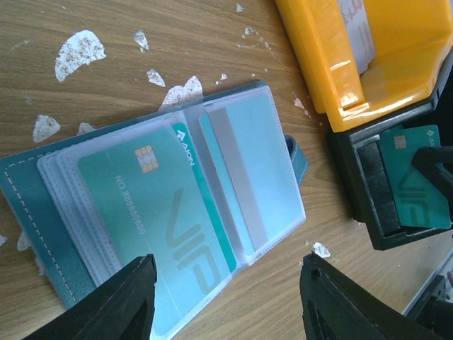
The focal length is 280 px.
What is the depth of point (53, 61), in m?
0.111
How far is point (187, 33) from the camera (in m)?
0.155
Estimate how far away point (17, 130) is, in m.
0.102
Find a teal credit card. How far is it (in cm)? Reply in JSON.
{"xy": [422, 207], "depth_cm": 22.5}
